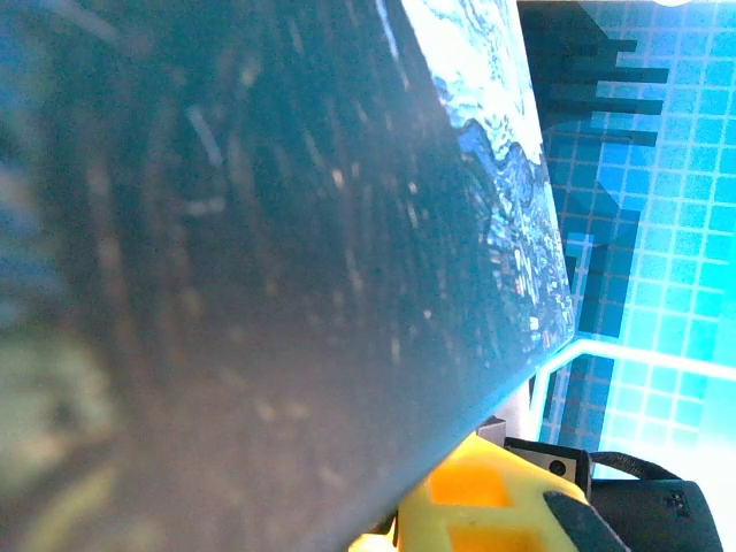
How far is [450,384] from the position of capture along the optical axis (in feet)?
0.228

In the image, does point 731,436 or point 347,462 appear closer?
point 347,462

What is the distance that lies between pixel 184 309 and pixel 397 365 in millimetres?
30

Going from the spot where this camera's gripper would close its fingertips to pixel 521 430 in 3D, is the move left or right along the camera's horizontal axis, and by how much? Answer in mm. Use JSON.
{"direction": "right", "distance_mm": 63}

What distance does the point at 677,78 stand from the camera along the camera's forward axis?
0.592 m

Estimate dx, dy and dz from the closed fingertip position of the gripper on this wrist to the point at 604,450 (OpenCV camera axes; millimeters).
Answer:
(321, 204, 512)

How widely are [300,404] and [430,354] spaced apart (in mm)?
25

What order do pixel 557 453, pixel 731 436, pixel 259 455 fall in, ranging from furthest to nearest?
pixel 731 436 > pixel 557 453 > pixel 259 455

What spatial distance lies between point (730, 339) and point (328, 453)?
2.306 feet

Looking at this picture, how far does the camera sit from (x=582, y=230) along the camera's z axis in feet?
2.035

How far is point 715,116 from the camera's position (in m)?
0.579

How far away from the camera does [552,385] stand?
62.6 cm

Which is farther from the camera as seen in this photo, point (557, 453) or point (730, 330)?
point (730, 330)

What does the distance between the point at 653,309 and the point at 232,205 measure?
679 mm

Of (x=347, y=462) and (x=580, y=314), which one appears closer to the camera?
(x=347, y=462)

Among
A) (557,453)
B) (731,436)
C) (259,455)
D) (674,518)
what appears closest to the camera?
(259,455)

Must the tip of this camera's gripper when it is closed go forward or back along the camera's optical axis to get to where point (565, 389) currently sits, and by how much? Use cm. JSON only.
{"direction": "forward", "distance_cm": 52.8}

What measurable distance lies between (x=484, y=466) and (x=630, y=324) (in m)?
0.631

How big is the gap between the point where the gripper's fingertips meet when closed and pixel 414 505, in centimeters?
3.6

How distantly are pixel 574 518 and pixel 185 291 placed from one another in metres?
0.053

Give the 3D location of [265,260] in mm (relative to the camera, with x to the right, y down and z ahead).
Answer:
(-10, -2, 46)

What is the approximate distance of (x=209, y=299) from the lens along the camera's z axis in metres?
0.041

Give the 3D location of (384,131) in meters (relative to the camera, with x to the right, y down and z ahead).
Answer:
(0.002, -0.021, 0.065)

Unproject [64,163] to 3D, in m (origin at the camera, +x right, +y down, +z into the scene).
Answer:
(-0.023, -0.008, 0.033)

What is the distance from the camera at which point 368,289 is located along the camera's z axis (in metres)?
0.057

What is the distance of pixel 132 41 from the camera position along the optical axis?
0.122 feet

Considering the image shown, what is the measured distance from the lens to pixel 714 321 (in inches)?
22.54
